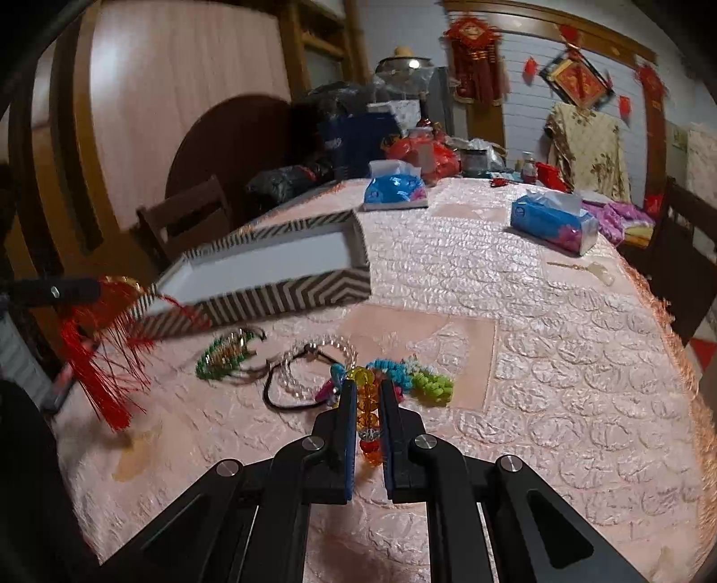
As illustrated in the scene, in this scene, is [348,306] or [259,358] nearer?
[259,358]

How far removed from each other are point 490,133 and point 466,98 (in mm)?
418

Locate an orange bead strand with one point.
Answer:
[369, 417]

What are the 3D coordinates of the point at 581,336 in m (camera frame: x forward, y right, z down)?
(0.187, 0.195, 0.016)

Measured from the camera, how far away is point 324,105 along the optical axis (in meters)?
1.08

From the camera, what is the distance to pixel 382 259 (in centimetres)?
34.9

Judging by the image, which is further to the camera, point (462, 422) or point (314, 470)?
point (462, 422)

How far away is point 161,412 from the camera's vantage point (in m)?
0.19

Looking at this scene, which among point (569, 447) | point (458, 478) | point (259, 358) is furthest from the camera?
point (259, 358)

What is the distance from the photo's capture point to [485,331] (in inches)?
8.53

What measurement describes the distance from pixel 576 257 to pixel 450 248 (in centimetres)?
19.4

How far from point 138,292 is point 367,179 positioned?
88.5cm

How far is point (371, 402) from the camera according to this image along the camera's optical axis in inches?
4.58

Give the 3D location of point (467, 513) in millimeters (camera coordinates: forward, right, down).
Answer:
(49, 25, 45)

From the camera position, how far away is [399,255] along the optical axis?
0.35 m

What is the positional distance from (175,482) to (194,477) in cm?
1.9

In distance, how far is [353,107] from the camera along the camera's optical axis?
1.13 m

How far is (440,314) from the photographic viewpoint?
0.24 m

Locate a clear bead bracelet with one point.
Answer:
[314, 363]
